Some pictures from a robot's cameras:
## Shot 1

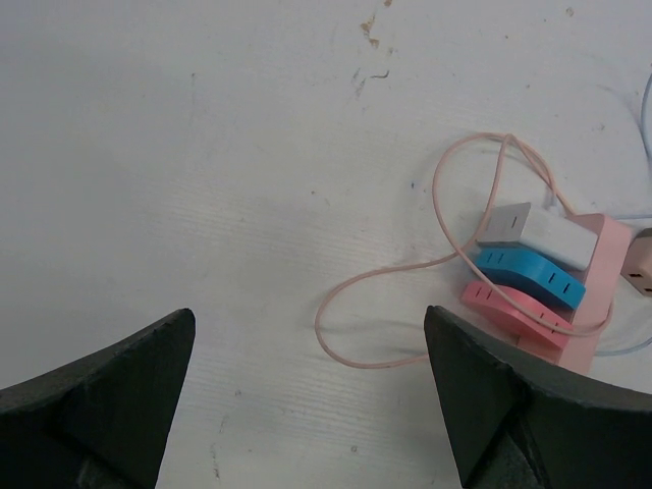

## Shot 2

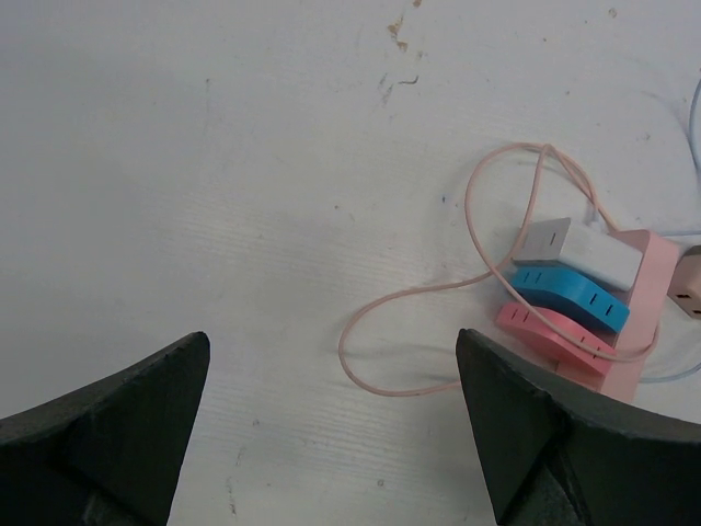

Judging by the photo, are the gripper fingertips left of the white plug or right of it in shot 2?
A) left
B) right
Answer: A
